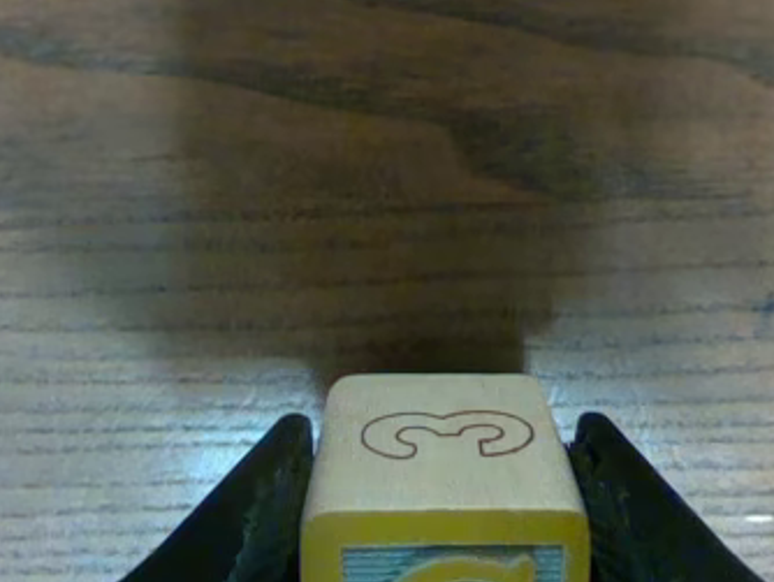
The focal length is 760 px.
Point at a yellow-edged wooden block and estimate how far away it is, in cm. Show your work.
Location: (443, 515)
Edges: (309, 492), (578, 492)
Size in the image = 578 - 309 = 269 px
Real size ≈ 2.7 cm
Depth = focal length · real size / size in the image = 760 · 2.7 / 269 = 7.6 cm
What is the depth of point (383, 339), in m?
0.111
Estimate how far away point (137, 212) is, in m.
0.105
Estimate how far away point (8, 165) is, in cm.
10.3
